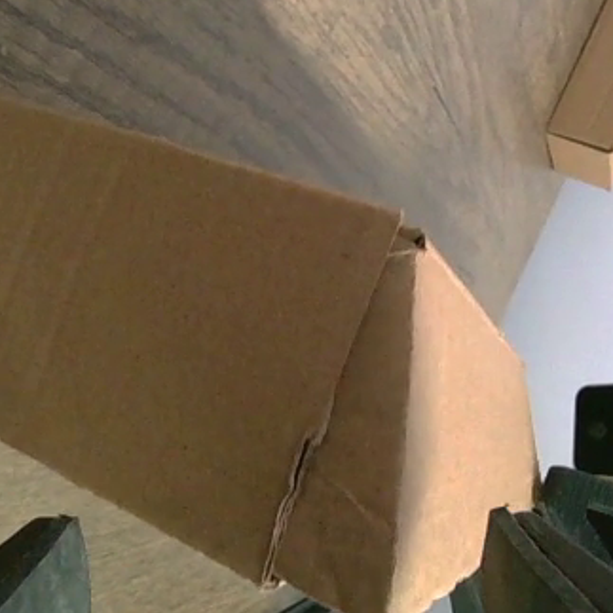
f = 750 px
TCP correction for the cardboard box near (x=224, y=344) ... left 0.8 centimetres and up 2.2 centimetres
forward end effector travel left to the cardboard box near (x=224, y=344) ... 1.6 centimetres
